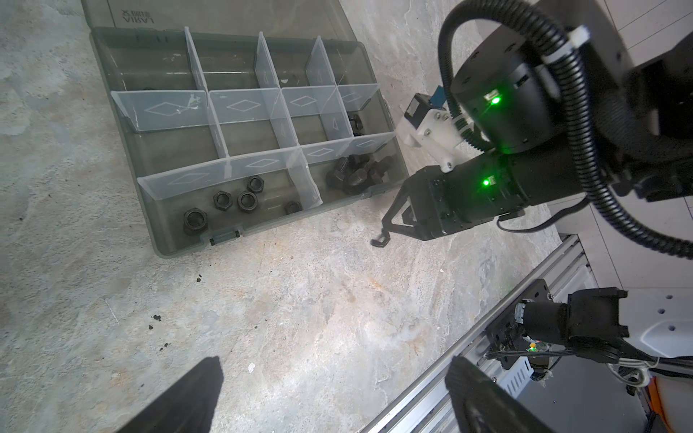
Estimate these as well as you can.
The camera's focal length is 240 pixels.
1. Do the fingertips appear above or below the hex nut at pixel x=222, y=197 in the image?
The fingertips appear below the hex nut at pixel x=222, y=197 in the image.
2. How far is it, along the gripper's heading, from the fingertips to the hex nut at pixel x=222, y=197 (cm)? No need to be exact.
19 cm.
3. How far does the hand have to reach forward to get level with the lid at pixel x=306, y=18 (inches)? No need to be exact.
It's 15 in.
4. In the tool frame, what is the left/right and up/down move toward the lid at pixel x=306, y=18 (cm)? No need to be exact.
It's 4 cm left and 18 cm up.
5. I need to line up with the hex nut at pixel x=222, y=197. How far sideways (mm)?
Looks like 125 mm left.
